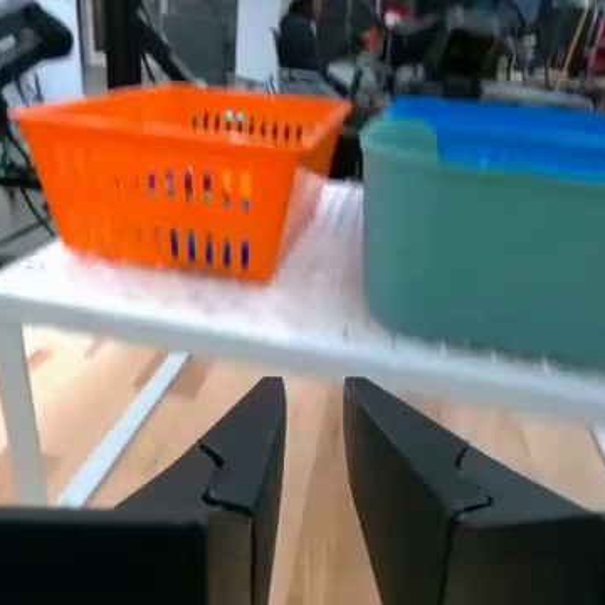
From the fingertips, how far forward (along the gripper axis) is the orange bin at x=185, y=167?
In the gripper's forward direction, the gap from the tips to the orange bin at x=185, y=167 measures 0.104 m.
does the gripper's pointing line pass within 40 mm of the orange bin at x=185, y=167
no
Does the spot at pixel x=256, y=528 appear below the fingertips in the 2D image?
Yes.
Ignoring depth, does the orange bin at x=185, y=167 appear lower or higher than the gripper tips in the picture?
In the picture, the orange bin at x=185, y=167 appears higher than the gripper tips.
